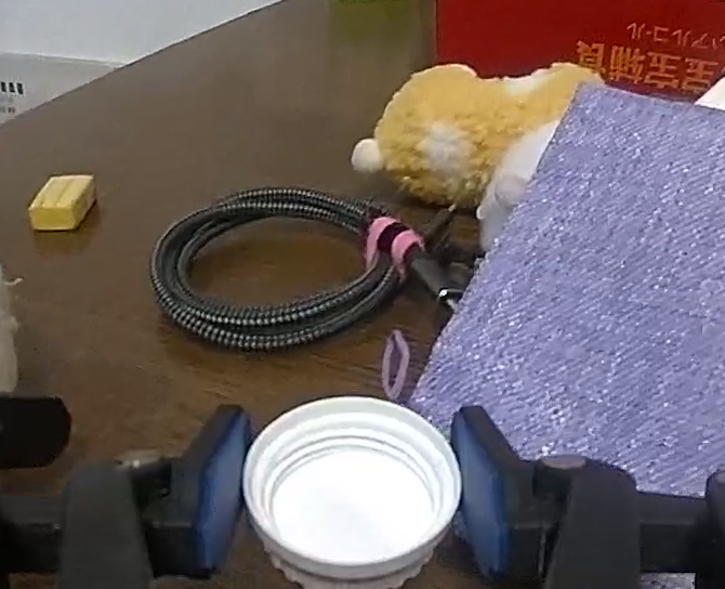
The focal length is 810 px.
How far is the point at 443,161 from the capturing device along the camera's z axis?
312mm

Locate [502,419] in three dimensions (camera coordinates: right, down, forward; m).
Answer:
(0.035, 0.031, 0.196)

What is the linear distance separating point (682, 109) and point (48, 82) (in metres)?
1.15

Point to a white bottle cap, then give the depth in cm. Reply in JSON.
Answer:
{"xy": [347, 495], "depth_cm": 12.9}

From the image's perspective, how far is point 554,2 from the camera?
0.44 meters

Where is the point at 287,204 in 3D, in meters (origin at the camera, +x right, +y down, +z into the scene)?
(-0.030, -0.035, 0.314)

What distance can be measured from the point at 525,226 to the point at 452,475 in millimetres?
114

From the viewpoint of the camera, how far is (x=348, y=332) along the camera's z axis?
263 mm

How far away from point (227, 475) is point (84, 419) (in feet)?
0.42

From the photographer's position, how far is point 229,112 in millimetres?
449

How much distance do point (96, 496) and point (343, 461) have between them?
0.05 metres

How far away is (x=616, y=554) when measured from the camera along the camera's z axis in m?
0.08

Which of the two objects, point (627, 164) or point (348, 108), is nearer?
point (627, 164)

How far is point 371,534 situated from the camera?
12.4cm

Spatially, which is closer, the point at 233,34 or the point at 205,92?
the point at 205,92

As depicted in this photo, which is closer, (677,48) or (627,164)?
(627,164)

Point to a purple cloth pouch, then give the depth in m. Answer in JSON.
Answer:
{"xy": [654, 278], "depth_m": 0.196}

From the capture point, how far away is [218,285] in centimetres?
29.0

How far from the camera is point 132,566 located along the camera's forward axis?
7.3cm
